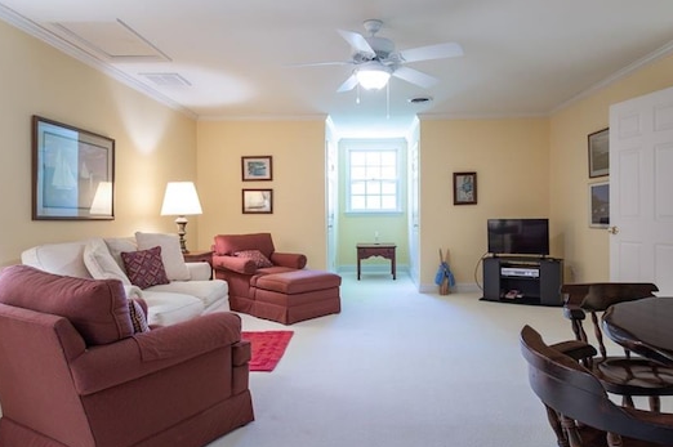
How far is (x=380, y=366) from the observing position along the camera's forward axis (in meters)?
3.08

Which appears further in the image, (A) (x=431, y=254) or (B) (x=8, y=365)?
(A) (x=431, y=254)

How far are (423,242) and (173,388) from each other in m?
4.43

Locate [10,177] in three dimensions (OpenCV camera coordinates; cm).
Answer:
(-222, -32, 301)

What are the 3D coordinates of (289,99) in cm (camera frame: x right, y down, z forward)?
(-56, -149, 502)

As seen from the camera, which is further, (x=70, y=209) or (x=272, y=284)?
(x=272, y=284)

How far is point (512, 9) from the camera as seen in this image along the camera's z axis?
106 inches

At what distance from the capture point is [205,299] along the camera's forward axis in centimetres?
358

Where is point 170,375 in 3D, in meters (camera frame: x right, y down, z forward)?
(-0.73, 0.67, 1.94)

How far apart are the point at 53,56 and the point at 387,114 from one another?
3.75 metres

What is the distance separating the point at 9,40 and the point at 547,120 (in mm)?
5839

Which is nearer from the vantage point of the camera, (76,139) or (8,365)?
(8,365)

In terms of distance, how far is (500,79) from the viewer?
13.7 feet

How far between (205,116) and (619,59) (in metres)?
4.96

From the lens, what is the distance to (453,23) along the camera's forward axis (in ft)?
9.54

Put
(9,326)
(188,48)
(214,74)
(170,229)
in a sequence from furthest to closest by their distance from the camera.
(170,229) > (214,74) > (188,48) > (9,326)

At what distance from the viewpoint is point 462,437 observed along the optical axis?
209 cm

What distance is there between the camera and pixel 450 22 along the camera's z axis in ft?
9.47

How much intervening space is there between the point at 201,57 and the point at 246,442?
3052 mm

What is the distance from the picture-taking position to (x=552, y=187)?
5608mm

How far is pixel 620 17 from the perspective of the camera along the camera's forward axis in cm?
278

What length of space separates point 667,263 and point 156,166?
5.09m

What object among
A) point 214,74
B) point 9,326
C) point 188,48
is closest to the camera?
point 9,326
